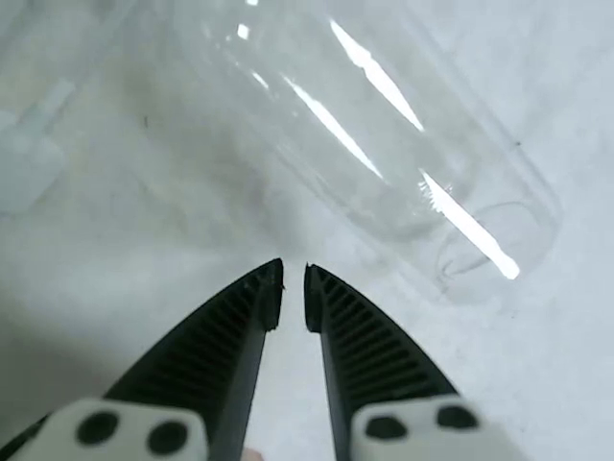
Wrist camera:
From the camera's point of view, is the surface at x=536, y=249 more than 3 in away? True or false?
true

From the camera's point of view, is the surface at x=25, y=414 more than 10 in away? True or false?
false

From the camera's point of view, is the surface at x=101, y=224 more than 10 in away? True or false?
false

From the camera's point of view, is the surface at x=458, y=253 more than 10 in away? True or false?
false

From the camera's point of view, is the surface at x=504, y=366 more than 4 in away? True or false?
true

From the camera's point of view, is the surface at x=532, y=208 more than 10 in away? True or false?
false

